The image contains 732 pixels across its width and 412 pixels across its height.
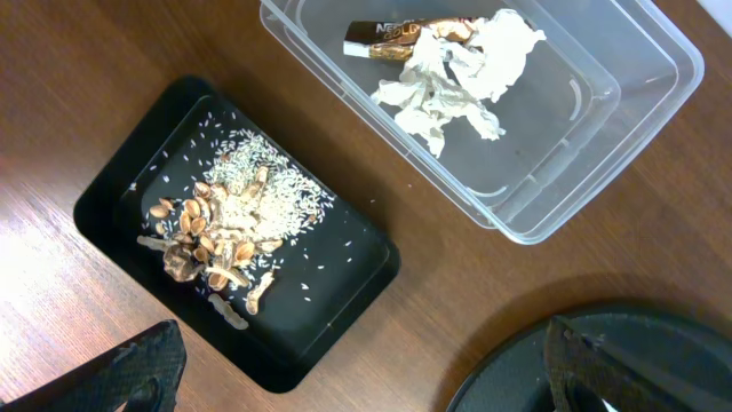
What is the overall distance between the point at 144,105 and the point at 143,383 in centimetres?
36.8

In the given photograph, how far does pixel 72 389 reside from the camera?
61 mm

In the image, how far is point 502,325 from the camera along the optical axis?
0.379 m

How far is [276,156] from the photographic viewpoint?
368mm

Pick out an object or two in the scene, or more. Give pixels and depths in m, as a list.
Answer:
- napkin [464, 63]: 0.325 m

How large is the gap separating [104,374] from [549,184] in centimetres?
36.9

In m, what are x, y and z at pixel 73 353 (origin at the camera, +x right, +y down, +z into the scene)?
(-0.311, 0.153, 0.388)

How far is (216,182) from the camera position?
1.217 ft

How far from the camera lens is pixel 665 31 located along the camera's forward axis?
28.4cm

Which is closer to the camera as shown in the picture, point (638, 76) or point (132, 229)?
point (638, 76)

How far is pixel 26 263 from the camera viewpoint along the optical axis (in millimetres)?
382

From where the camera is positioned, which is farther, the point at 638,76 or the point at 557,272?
the point at 557,272

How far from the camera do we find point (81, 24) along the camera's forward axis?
366 millimetres

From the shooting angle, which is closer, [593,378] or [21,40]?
[593,378]

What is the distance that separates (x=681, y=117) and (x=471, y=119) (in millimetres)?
216

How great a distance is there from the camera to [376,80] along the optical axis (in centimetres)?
36.0

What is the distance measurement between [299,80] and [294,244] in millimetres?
162

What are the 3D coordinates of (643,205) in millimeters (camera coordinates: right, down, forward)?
(277, -2, 370)
